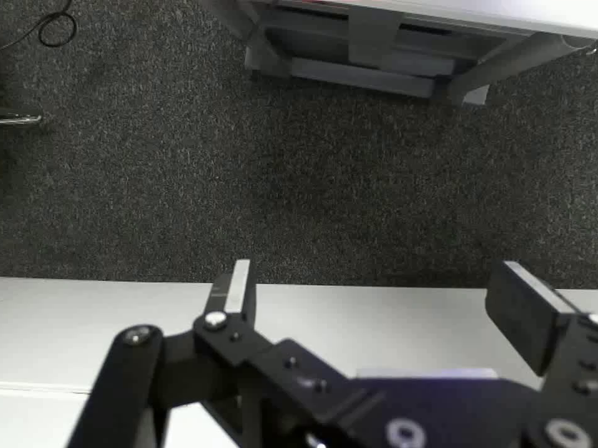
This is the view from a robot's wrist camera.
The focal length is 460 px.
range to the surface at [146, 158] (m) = 0.970
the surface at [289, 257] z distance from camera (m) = 1.001
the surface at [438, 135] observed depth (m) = 0.915
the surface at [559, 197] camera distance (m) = 0.928
